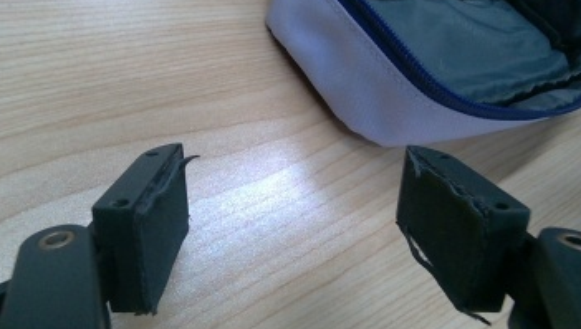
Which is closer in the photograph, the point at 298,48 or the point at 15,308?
the point at 15,308

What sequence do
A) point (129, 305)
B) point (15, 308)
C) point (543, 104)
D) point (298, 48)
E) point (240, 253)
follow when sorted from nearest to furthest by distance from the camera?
point (15, 308)
point (129, 305)
point (240, 253)
point (298, 48)
point (543, 104)

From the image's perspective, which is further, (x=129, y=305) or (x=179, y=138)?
(x=179, y=138)

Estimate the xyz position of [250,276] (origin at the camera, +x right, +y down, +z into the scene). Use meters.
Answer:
(-0.013, 0.037, 0.116)

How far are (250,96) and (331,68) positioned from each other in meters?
0.04

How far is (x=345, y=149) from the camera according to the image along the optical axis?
158mm

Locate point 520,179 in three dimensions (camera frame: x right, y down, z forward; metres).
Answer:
(0.119, 0.008, 0.191)

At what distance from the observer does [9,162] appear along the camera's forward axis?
0.11 metres

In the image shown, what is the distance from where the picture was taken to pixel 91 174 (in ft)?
0.37

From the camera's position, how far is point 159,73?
14.4cm

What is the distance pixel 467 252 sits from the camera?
75 mm

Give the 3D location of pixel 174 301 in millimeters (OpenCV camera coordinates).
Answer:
(-35, 41, 104)

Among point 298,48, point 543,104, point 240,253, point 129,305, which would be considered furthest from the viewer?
point 543,104

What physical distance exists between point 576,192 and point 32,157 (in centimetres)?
25.7

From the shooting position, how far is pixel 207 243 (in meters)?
0.12

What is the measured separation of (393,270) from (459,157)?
78 mm

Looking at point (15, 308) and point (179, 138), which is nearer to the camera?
point (15, 308)

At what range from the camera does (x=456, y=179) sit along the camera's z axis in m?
0.08

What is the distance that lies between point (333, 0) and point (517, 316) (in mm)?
124

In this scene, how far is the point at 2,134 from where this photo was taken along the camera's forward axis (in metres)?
0.11

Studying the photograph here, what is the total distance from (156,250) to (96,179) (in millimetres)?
53

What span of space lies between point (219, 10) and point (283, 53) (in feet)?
0.12

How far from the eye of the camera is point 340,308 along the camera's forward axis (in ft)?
0.40
